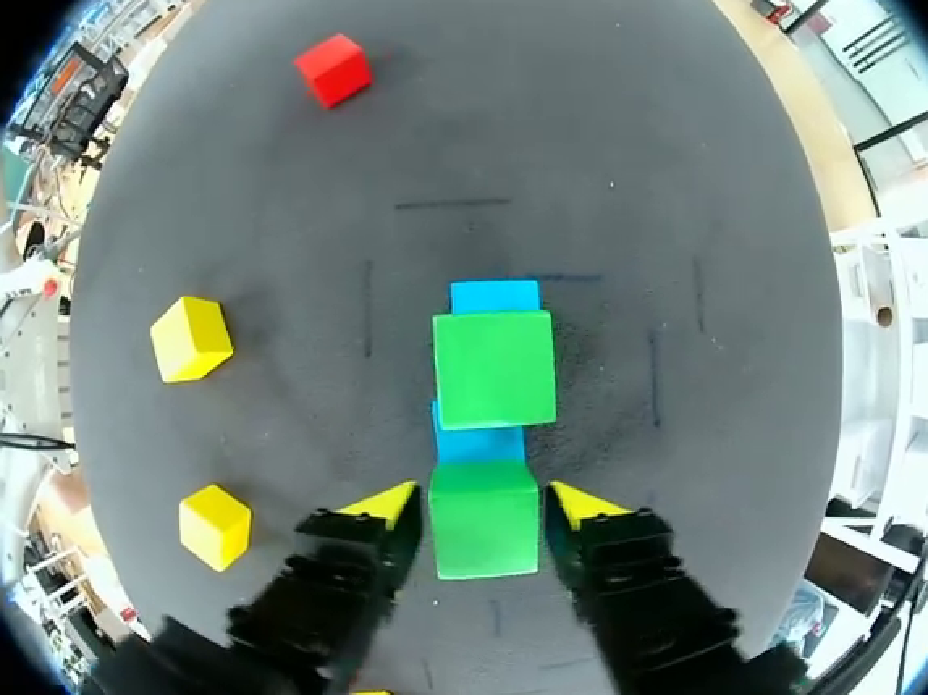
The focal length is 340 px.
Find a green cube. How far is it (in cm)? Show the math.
Pixel: (493, 358)
Endpoints: (435, 373), (553, 366)
Size in pixels = sqrt((553 - 435)^2 + (373 - 366)^2) = 118 px
Real size ≈ 3.0 cm
Depth = focal length * real size / size in pixels = 340 * 3.0 / 118 = 8.6 cm
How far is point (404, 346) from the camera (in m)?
0.140
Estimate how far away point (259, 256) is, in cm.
13.3
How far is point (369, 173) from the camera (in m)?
0.136
